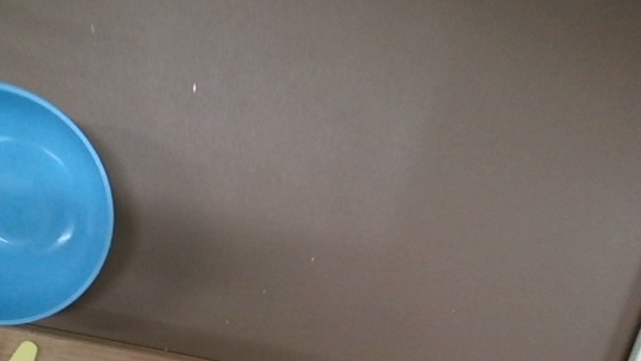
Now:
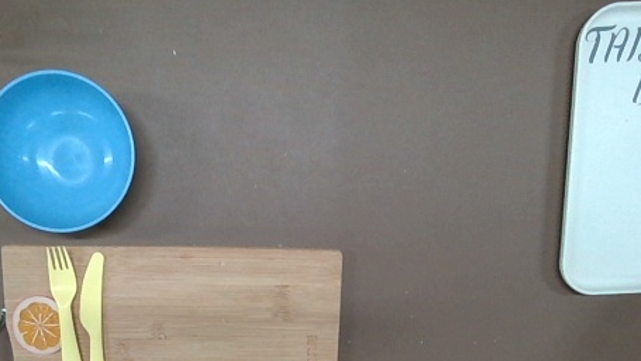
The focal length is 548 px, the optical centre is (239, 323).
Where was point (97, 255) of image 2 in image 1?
[28, 346]
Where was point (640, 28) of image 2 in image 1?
out of view
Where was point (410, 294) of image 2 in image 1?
out of view
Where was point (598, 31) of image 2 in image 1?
out of view
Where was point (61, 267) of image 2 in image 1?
out of view
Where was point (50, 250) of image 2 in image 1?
out of view
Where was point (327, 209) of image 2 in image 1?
[349, 338]
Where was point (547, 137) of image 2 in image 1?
[623, 305]
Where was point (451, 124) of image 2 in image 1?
[523, 267]
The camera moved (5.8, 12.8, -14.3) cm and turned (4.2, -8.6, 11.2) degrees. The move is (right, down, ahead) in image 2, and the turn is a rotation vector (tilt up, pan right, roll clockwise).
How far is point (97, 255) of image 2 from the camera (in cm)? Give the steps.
Same point in image 1: (28, 346)
Lens distortion: small
Without the rotation = (28, 346) rotated by (-4.2, 8.6, -11.2) degrees = (128, 416)
Disparity in y = 416 - 255 = 161 px
Pixels from centre = 416 - 323 = 93 px
Depth = (focal length × move down - pixels from centre × move ahead) / disparity = (548 × 12.8 - 93 × (-14.3)) / 161 = (7014.4 - (-1329.9)) / 161 = 8344.3 / 161 = 51.8 cm
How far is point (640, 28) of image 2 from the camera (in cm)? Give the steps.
Same point in image 1: out of view, so can't triangulate
Depth by eye ≈ 49.7 cm
